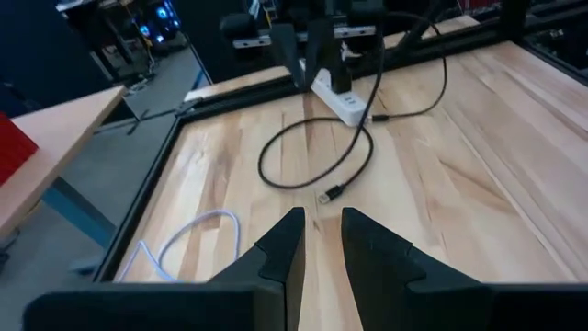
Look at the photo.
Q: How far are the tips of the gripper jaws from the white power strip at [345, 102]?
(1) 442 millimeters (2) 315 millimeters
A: 1
